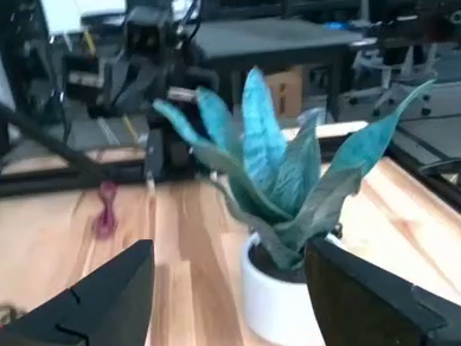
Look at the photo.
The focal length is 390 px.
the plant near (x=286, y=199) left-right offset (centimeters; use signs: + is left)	-5.9
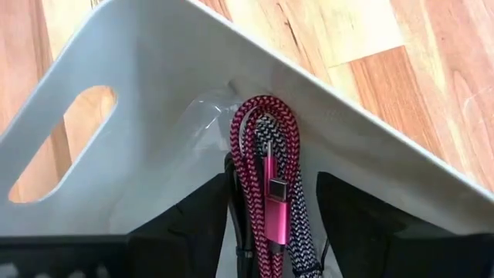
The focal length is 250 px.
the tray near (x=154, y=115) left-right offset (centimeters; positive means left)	7.5
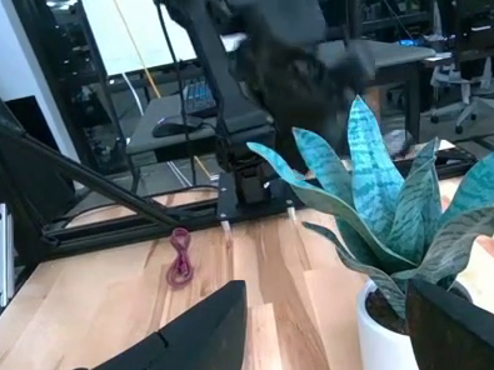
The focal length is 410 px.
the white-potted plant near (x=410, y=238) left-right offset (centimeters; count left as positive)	-7.0
